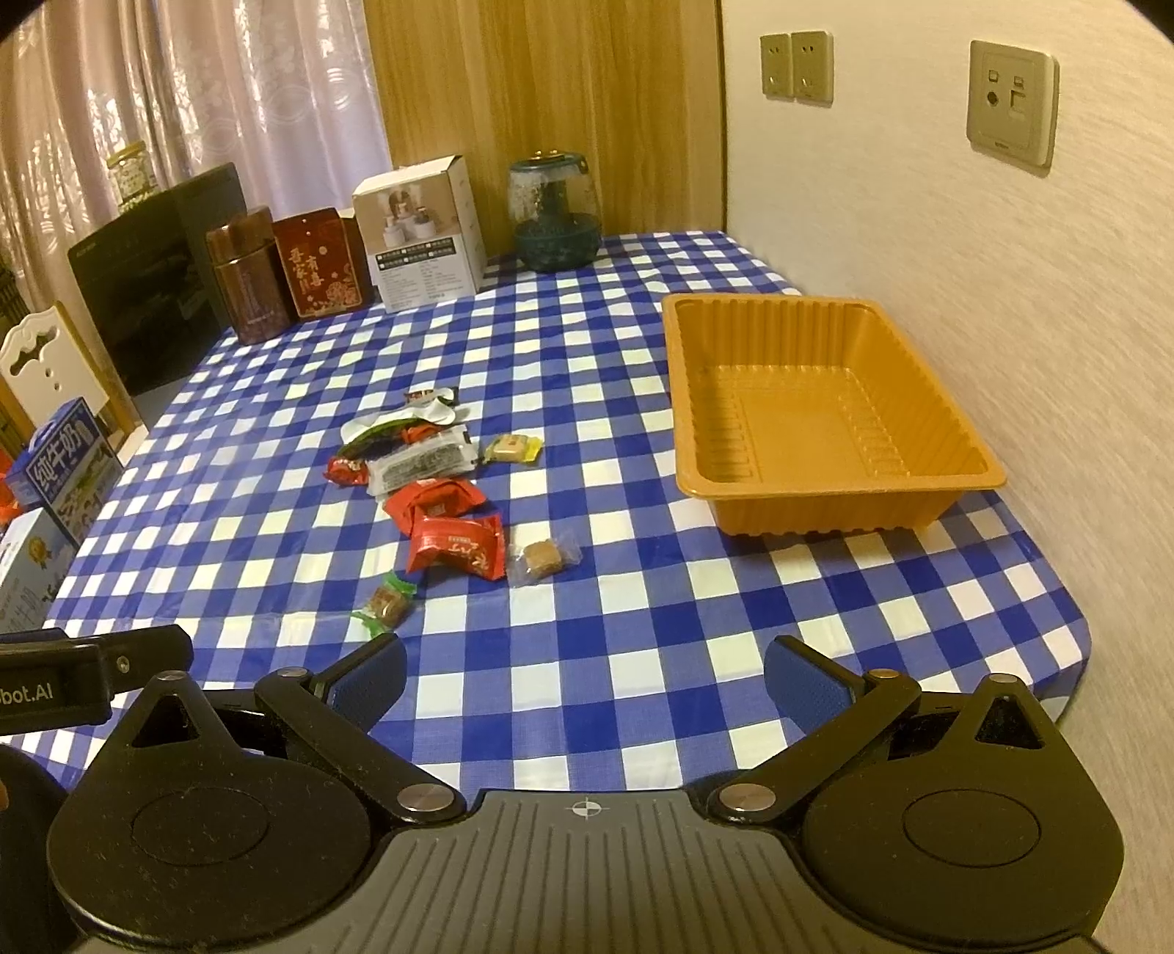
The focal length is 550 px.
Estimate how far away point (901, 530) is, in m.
0.34
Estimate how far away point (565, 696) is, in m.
0.28
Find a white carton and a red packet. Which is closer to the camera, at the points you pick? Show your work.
White carton: pixel (413, 213), depth: about 60.5 cm
Red packet: pixel (470, 544), depth: about 34.1 cm
Comparison: 34.1 < 60.5
Closer to the camera: red packet
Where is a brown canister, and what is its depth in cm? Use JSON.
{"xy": [242, 249], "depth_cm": 61.0}
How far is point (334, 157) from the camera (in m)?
1.28
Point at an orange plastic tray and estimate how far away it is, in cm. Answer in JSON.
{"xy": [813, 419], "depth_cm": 43.2}
